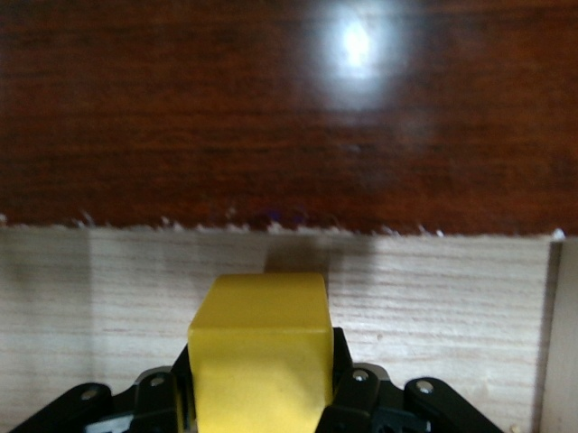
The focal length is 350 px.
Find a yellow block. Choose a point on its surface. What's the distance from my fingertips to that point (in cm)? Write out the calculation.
Where the fingertips would meet: at (268, 345), depth ≈ 16.4 cm
Yellow block: at (262, 333), depth ≈ 12.0 cm
Forward = object depth − fingertip depth = 12.0 − 16.4 = -4.4 cm
Right of the fingertips ≈ 0.1 cm
Down from the fingertips ≈ -2.0 cm
Straight-line distance = √(forward² + right² + down²) = √((-4.4)² + 0.1² + (-2.0)²) = 4.8 cm
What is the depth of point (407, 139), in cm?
9.2
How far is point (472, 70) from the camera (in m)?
0.090
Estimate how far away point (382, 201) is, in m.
0.092
